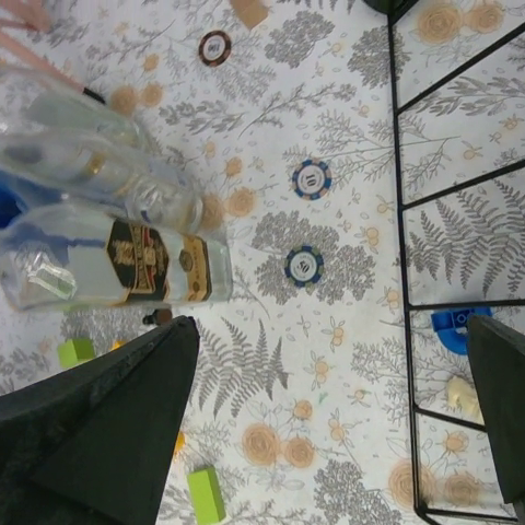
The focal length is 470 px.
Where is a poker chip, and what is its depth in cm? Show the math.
Position in the image: (311, 179)
Edge pixels: (292, 179), (331, 179)
Span in pixels = 331 − 292 = 39 px
Physical span ≈ 3.9 cm
Depth = focal length × physical span / span in pixels = 470 × 3.9 / 39 = 47.0 cm
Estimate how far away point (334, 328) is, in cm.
43.8
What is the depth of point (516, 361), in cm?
10.9
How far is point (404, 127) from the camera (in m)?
0.431
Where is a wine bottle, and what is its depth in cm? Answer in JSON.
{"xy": [11, 93], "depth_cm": 60.0}
